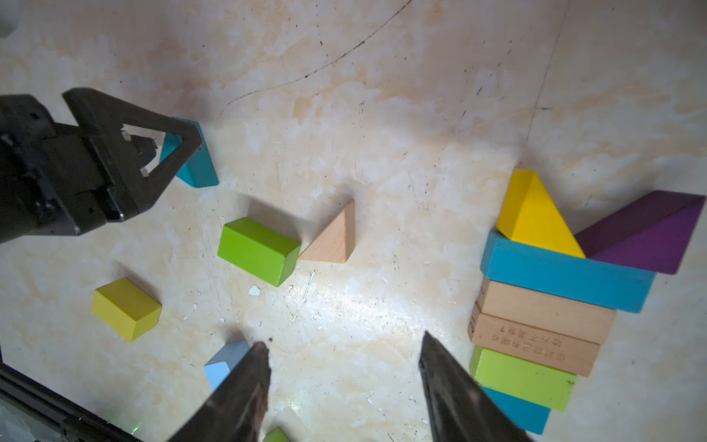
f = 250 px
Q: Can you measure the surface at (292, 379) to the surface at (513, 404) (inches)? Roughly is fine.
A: 8 in.
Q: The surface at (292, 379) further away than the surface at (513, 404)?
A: Yes.
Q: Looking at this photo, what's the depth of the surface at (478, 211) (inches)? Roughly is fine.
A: 7 in.
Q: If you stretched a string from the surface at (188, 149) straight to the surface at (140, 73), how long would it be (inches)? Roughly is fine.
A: 5 in.
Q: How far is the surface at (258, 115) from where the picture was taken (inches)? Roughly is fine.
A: 8 in.
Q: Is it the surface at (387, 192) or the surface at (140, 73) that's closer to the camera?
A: The surface at (387, 192).
